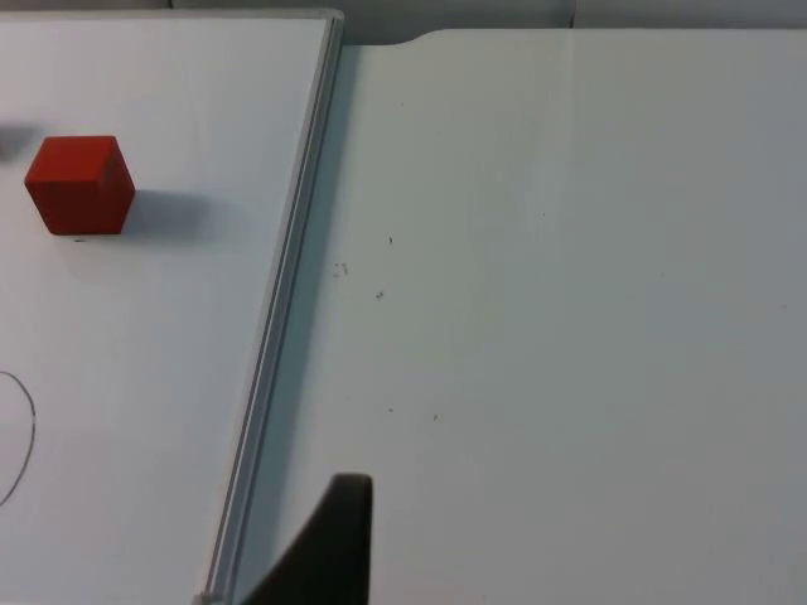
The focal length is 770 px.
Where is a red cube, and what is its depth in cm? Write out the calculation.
Position in the image: (80, 185)
Endpoints: (80, 136), (80, 233)
Size in the image = 233 - 136 = 97 px
Actual size ≈ 6.6 cm
Depth = focal length × actual size / size in the image = 770 × 6.6 / 97 = 52.4 cm
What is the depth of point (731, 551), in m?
0.395
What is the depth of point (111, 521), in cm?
41.2
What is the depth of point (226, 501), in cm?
41.8
